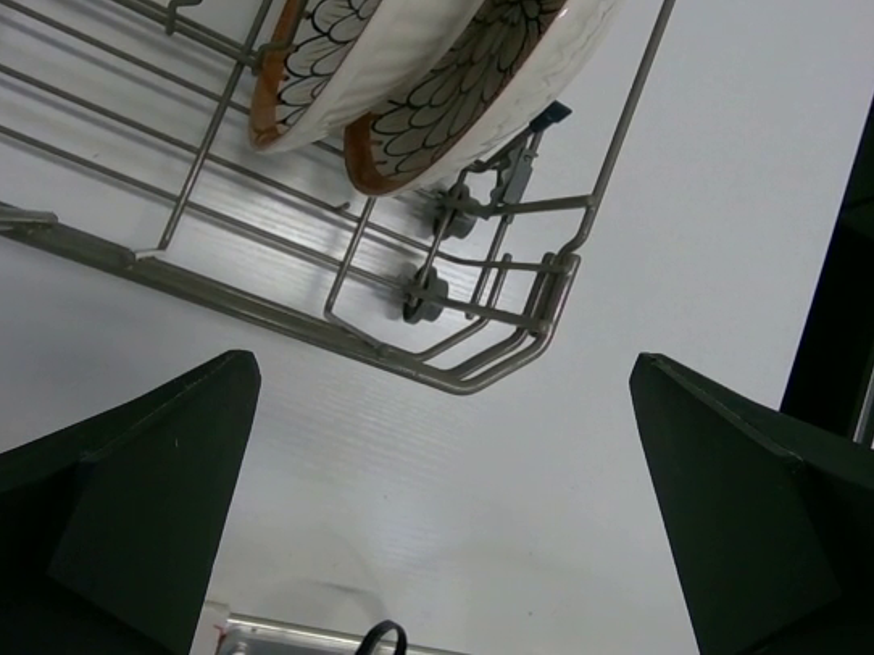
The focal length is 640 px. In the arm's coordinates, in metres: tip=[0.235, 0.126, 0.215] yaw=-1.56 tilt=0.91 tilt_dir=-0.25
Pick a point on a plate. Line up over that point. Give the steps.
Plate: at (558, 13)
Spot straight below the gripper: (364, 337)
Error right in the picture ≈ 0.040 m
Error up in the picture ≈ 0.094 m
Picture right, in the arm's axes = (cos(yaw), sin(yaw)) = (cos(-1.56), sin(-1.56)) = (0.011, -1.000)
Picture up, in the arm's axes = (-sin(yaw), cos(yaw)) = (1.000, 0.011)
Move = error right * picture right + error up * picture up = 0.040 * (0.011, -1.000) + 0.094 * (1.000, 0.011) = (0.094, -0.039) m
New position = tip + move = (0.235, 0.126) + (0.094, -0.039) = (0.329, 0.087) m
Length of the move = sqrt(0.094^2 + (-0.039)^2) = 0.102 m
Lined up before moving (within 0.02 m)? 0.102 >= 0.02, so no
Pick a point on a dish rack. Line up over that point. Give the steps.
Dish rack: at (262, 239)
Spot straight below the gripper: (364, 337)
Error right in the picture ≈ -0.031 m
Error up in the picture ≈ 0.044 m
Picture right, in the arm's axes = (cos(yaw), sin(yaw)) = (cos(-1.56), sin(-1.56)) = (0.011, -1.000)
Picture up, in the arm's axes = (-sin(yaw), cos(yaw)) = (1.000, 0.011)
Move = error right * picture right + error up * picture up = -0.031 * (0.011, -1.000) + 0.044 * (1.000, 0.011) = (0.044, 0.031) m
New position = tip + move = (0.235, 0.126) + (0.044, 0.031) = (0.279, 0.157) m
Length of the move = sqrt(0.044^2 + 0.031^2) = 0.054 m
Lined up before moving (within 0.02 m)? 0.054 >= 0.02, so no
